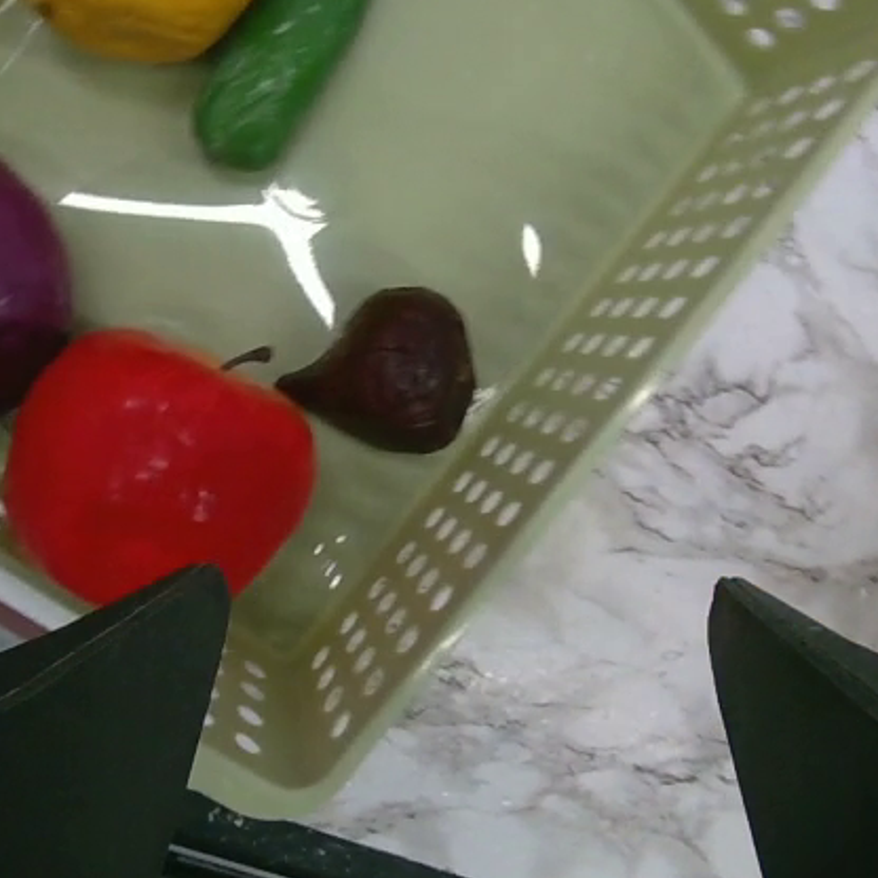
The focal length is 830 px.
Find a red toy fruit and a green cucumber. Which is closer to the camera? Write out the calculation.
Red toy fruit: pixel (159, 463), depth ≈ 20.0 cm
Green cucumber: pixel (281, 51), depth ≈ 22.7 cm
Compare the depths: 20.0 < 22.7
Closer: red toy fruit
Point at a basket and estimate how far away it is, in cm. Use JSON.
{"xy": [811, 49], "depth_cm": 25.7}
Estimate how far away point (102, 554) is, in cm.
20.4
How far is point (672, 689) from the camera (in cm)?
33.6
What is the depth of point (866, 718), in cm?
8.5
